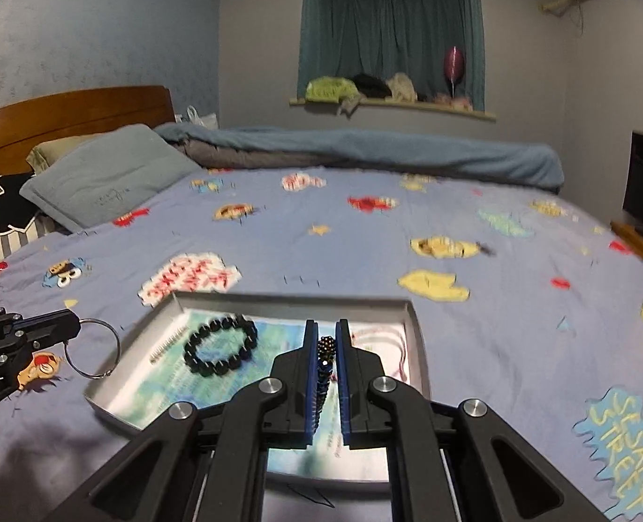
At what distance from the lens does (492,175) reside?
91.8cm

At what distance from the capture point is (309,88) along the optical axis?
1948mm

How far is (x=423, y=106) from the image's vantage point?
185.7 cm

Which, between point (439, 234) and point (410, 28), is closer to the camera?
point (439, 234)

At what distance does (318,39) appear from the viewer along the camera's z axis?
1.832m

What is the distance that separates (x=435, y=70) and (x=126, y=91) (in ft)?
8.331

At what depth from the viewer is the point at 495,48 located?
4.745 feet

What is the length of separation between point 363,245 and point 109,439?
1.530 feet

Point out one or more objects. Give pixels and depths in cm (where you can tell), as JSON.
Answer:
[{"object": "dark blue beaded bracelet", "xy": [325, 361]}, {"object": "shallow grey tray", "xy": [410, 323], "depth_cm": 27.7}, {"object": "thin silver ring", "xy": [93, 349]}, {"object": "black bead bracelet", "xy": [221, 346]}, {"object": "small silver chain", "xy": [169, 342]}]

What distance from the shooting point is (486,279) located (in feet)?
1.248

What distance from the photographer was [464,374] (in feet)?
0.770

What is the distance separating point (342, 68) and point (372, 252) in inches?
99.45

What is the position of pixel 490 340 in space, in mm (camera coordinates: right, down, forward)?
(184, 87, 267)

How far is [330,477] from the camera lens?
16.2 centimetres

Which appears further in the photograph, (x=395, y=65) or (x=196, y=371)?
(x=395, y=65)

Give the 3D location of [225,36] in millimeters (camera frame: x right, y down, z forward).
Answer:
(-832, -1931, 1819)

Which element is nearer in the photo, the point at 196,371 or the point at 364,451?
the point at 364,451

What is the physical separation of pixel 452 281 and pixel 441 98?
7.934ft
